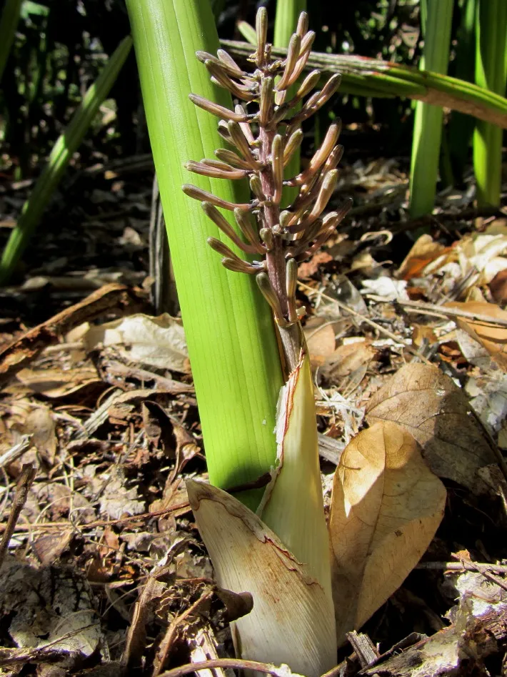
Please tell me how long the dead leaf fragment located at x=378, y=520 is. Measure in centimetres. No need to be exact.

8

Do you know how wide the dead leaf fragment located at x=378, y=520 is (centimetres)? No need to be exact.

4

